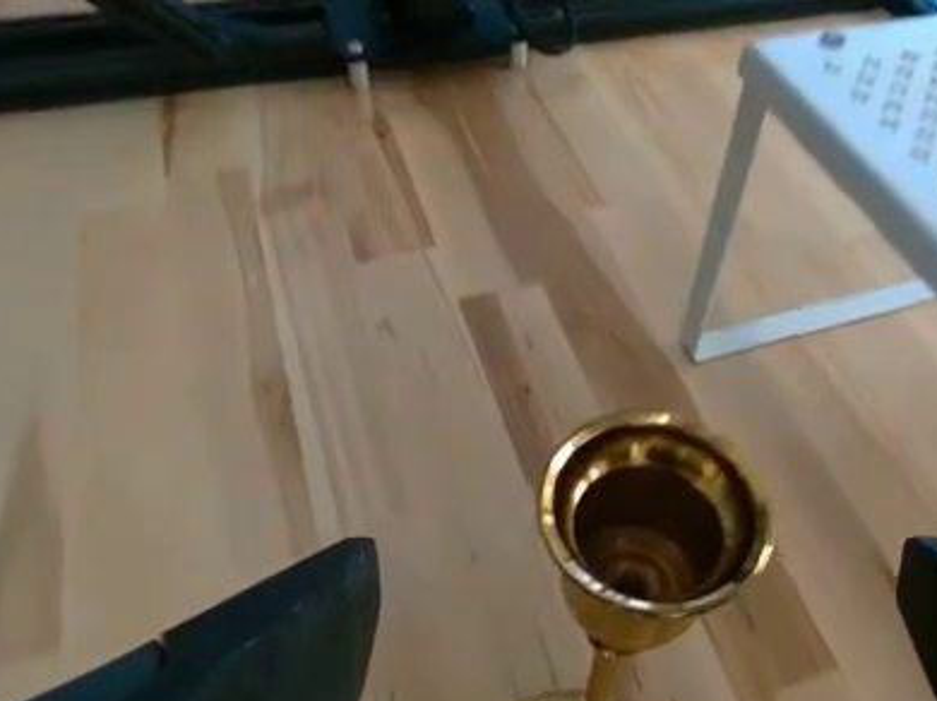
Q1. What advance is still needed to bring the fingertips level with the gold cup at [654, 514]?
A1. 1.1 cm

